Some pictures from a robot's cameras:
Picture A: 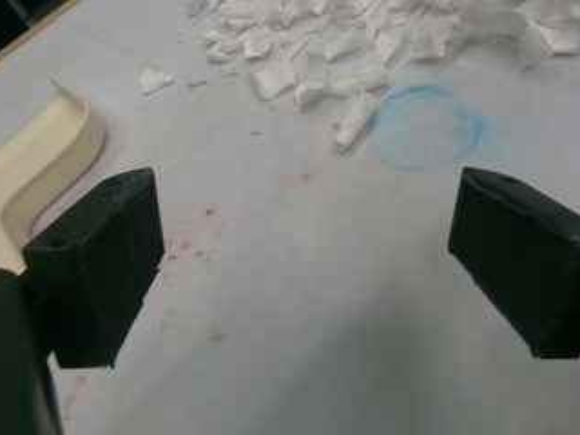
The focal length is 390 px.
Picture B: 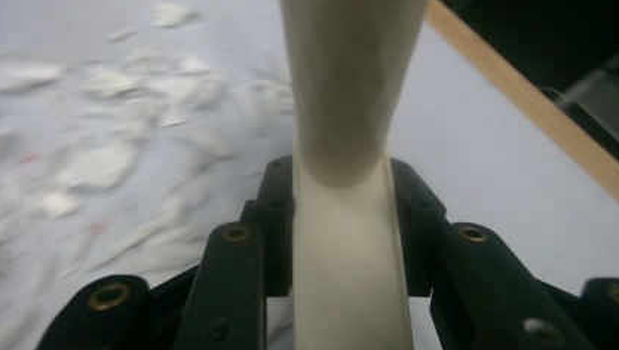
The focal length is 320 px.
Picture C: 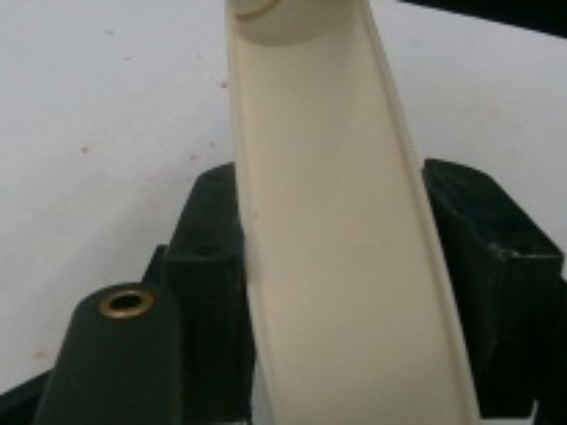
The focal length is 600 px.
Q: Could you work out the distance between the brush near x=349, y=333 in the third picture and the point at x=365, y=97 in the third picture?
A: Approximately 0.037 m.
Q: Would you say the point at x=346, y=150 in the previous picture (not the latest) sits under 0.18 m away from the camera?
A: Yep.
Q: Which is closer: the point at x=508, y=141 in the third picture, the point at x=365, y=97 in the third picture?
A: The point at x=365, y=97 in the third picture.
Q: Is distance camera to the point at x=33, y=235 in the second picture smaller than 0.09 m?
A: Nope.
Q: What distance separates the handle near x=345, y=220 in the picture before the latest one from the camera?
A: Approximately 0.086 m.
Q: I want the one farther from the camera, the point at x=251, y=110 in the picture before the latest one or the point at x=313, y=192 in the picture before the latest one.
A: The point at x=251, y=110 in the picture before the latest one.
